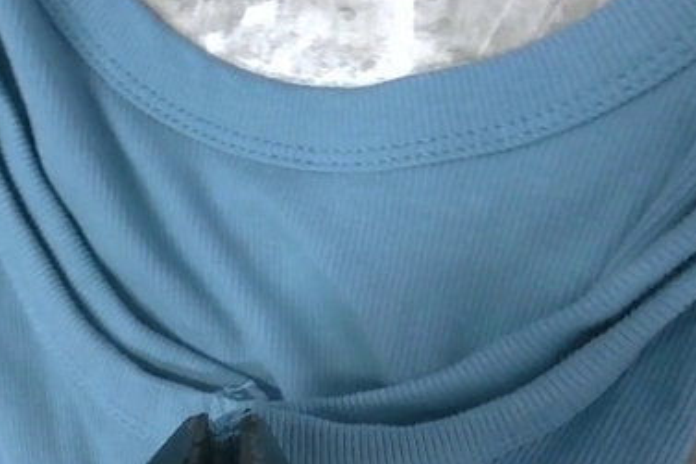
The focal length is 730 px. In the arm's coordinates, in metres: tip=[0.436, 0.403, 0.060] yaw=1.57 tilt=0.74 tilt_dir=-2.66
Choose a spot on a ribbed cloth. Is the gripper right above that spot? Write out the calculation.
Ribbed cloth: at (477, 281)
Going straight down, the gripper lands at: (229, 430)
Offset right in the picture ~ 0.044 m
Offset up in the picture ~ 0.029 m
Picture right, in the arm's axes = (cos(yaw), sin(yaw)) = (cos(1.57), sin(1.57)) = (0.001, 1.000)
Picture up, in the arm's axes = (-sin(yaw), cos(yaw)) = (-1.000, 0.001)
Move = offset right * picture right + offset up * picture up = 0.044 * (0.001, 1.000) + 0.029 * (-1.000, 0.001) = (-0.029, 0.044) m
New position = tip + move = (0.436, 0.403) + (-0.029, 0.044) = (0.407, 0.447) m
Distance to move = sqrt((-0.029)**2 + 0.044**2) = 0.053 m
Lined up (within 0.02 m)? 0.053 >= 0.02, so no
